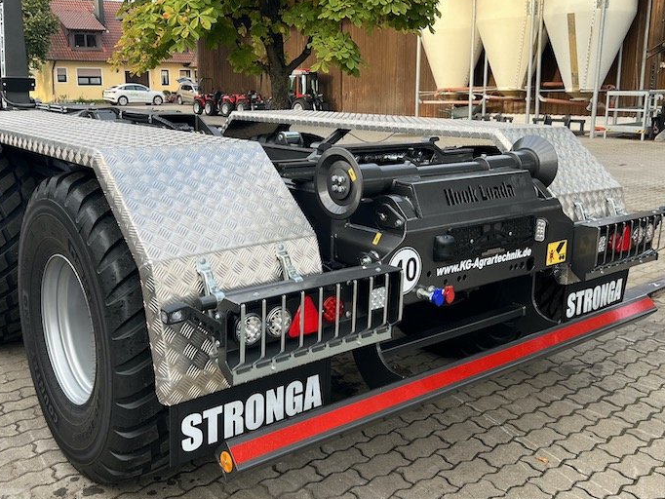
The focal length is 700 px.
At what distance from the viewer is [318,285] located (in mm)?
2284

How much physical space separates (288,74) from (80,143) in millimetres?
8731

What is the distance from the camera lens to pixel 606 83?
71.6 feet

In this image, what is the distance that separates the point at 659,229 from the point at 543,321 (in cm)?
81

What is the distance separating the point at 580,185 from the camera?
143 inches

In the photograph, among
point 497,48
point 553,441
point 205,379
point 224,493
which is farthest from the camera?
point 497,48

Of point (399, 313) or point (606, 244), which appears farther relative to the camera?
point (606, 244)

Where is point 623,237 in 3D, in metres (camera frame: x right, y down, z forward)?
(1.43, -0.06, 3.53)

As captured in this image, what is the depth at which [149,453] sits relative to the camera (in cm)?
250

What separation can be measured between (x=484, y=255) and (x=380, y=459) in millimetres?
1020

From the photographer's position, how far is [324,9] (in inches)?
374

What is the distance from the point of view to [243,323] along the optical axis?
213cm

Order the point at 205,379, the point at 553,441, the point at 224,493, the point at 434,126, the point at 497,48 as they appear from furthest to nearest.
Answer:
the point at 497,48 → the point at 434,126 → the point at 553,441 → the point at 224,493 → the point at 205,379

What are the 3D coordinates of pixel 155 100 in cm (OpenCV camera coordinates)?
(-1131, -950, 4356)

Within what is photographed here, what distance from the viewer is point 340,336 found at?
7.94ft

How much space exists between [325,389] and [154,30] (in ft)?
25.2

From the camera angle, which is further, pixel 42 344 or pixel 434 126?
pixel 434 126

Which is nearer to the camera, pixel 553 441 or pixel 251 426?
pixel 251 426

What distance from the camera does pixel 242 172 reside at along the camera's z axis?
8.56ft

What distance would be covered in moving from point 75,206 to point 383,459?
5.65 feet

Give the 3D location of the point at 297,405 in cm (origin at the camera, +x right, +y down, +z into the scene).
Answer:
(-13, 56, 253)

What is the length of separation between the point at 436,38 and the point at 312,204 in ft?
69.2

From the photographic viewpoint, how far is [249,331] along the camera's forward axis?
7.21ft
